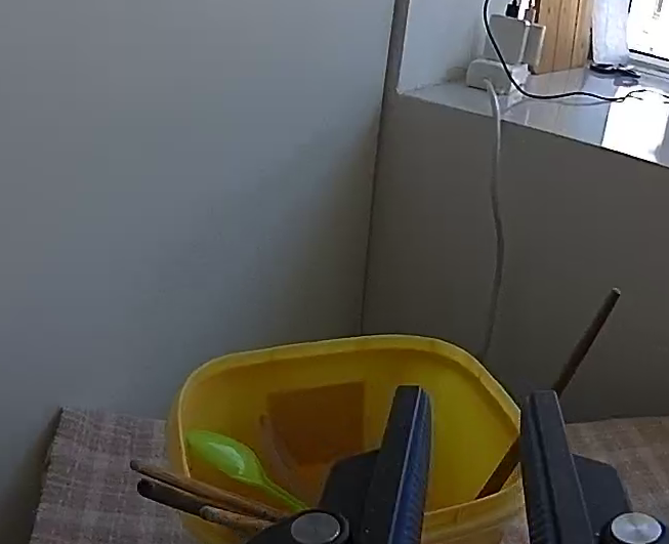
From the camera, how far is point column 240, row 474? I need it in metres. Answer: 0.262 m.
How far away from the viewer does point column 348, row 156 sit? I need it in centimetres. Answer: 59.3 cm.
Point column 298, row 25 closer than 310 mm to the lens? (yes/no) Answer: No.
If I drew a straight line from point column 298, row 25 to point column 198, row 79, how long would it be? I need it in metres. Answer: 0.106 m.
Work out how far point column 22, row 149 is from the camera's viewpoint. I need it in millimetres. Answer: 321 mm.
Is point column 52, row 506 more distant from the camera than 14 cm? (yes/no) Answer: Yes.
